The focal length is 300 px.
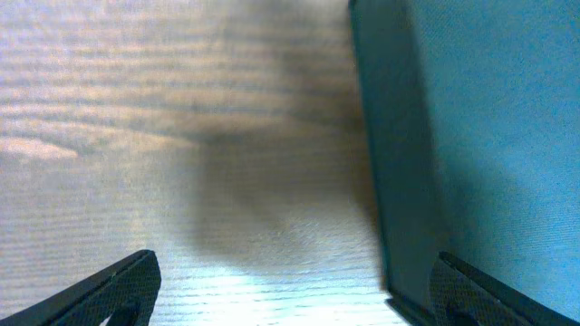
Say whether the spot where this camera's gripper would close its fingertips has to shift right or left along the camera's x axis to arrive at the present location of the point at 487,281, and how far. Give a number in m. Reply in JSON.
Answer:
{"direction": "right", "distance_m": 0.049}

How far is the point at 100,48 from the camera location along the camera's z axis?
0.604 ft

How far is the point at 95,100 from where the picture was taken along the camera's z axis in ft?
0.586

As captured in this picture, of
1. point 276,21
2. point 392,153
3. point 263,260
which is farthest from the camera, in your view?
point 276,21

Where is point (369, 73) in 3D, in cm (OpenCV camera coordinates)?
(4.5, -5.2, 17.1)

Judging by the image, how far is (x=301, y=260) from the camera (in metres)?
0.168

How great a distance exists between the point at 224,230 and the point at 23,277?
113mm

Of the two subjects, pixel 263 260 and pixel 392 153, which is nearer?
pixel 392 153

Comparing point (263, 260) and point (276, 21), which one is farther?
point (276, 21)

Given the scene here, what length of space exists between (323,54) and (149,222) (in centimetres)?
14.6

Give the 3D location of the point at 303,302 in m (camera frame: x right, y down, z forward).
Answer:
(0.006, 0.078, 0.164)

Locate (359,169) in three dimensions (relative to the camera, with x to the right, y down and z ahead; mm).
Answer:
(40, 4, 177)

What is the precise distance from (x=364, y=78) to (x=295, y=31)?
0.180ft

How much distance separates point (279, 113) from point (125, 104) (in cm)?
9.4

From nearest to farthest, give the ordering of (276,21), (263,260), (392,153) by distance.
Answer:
(392,153) < (263,260) < (276,21)

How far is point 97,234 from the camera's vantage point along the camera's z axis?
0.167m

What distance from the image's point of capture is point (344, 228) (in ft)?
0.561

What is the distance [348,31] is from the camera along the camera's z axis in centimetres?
19.1

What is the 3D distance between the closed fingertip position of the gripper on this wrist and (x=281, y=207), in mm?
77

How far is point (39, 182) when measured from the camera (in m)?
0.170

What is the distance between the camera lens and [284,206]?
17.2 cm

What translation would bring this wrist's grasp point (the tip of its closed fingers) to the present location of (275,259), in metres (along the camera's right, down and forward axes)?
(-0.009, 0.021, 0.072)

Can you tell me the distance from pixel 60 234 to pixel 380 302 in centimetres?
18.6

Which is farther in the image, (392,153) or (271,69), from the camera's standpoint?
(271,69)

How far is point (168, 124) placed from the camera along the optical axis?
178mm

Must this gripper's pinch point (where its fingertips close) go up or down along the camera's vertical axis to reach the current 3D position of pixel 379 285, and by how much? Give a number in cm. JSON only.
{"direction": "down", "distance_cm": 3.6}

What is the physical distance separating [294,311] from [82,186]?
142mm
